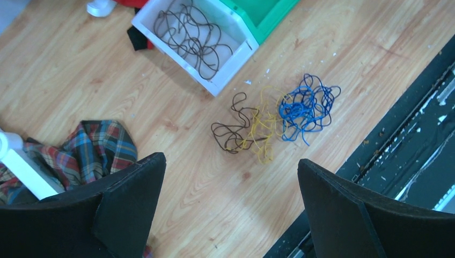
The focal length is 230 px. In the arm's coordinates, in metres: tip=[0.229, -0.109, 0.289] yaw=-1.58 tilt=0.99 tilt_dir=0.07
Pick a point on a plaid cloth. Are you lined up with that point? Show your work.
Plaid cloth: pixel (97, 152)
Where the gripper would land if lowered vertically: (249, 159)
Offset right in the image ≈ -0.281 m
Offset up in the image ≈ 0.005 m
Image right, in the arm's axes = (cos(yaw), sin(yaw)) = (cos(-1.58), sin(-1.58)) = (-0.009, -1.000)
Image up, in the arm's axes = (-sin(yaw), cos(yaw)) = (1.000, -0.009)
Move = offset right * image right + offset up * image up = -0.281 * (-0.009, -1.000) + 0.005 * (1.000, -0.009) = (0.008, 0.281) m
New position = tip + move = (0.229, -0.109) + (0.008, 0.281) = (0.237, 0.172) m
Length of the move = sqrt(0.008^2 + 0.281^2) = 0.281 m
Lined up (within 0.02 m)? 0.281 >= 0.02, so no
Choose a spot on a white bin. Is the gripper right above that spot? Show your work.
White bin: pixel (237, 37)
Where the gripper would land if lowered vertically: (249, 159)
Offset right in the image ≈ -0.022 m
Offset up in the image ≈ 0.219 m
Image right, in the arm's axes = (cos(yaw), sin(yaw)) = (cos(-1.58), sin(-1.58)) = (-0.009, -1.000)
Image up, in the arm's axes = (-sin(yaw), cos(yaw)) = (1.000, -0.009)
Move = offset right * image right + offset up * image up = -0.022 * (-0.009, -1.000) + 0.219 * (1.000, -0.009) = (0.219, 0.020) m
New position = tip + move = (0.229, -0.109) + (0.219, 0.020) = (0.448, -0.089) m
Length of the move = sqrt(0.219^2 + 0.020^2) = 0.220 m
Lined up (within 0.02 m)? 0.220 >= 0.02, so no
